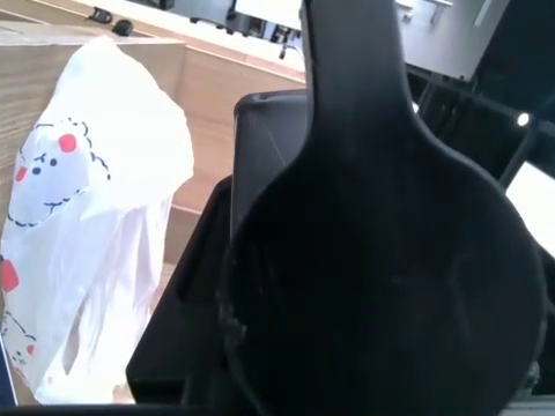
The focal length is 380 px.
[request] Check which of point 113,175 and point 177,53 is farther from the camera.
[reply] Point 177,53.
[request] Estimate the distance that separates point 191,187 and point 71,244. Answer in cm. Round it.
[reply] 52 cm.
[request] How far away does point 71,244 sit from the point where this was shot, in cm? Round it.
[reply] 27 cm.
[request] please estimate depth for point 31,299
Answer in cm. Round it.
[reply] 28 cm.
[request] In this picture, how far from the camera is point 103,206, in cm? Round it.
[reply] 27 cm.
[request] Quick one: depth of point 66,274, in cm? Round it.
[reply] 28 cm.
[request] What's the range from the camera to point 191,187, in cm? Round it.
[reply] 79 cm.
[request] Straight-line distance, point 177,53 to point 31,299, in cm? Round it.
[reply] 52 cm.
